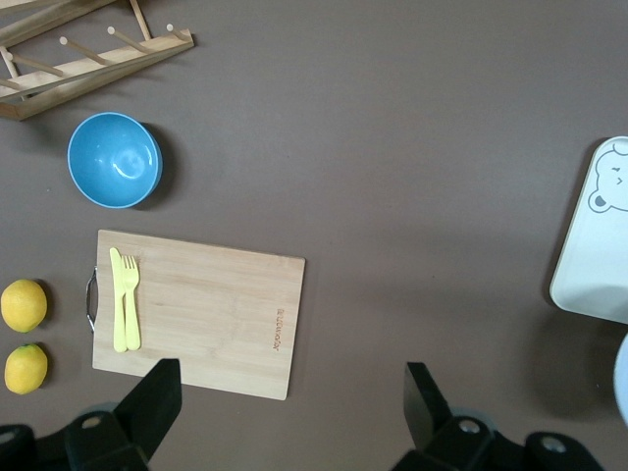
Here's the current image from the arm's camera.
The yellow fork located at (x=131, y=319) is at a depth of 611 mm.
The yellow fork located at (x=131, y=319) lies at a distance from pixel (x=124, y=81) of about 371 mm.
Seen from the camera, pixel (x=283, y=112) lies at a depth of 568 mm.
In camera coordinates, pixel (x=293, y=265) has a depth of 588 mm.
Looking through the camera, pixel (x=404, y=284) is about 596 mm away.
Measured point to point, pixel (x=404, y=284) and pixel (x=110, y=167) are 488 mm apart.
